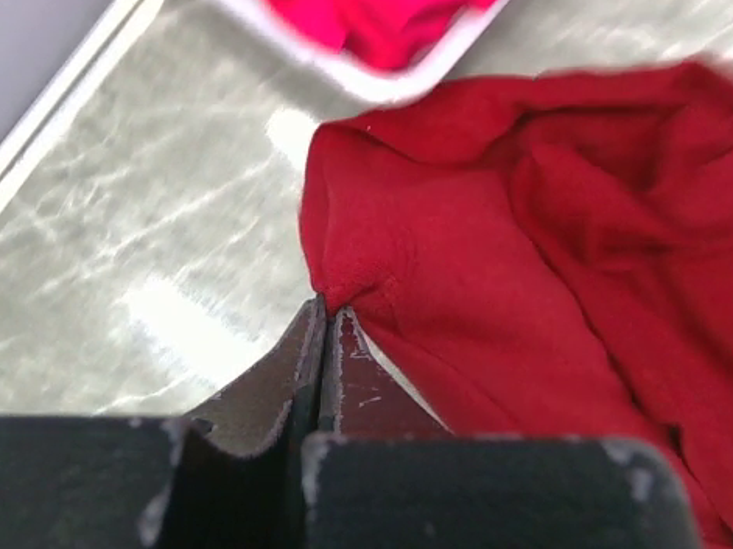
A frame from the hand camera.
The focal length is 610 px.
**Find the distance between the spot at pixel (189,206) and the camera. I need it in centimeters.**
roughly 42.8cm

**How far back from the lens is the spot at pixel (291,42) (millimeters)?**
roughly 319mm

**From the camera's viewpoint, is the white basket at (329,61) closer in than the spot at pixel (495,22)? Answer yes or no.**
yes

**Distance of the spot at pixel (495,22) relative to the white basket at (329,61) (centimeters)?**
roughly 16.7cm

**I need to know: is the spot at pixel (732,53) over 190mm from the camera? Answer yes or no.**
yes

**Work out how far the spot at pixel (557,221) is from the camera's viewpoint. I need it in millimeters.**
roughly 375mm

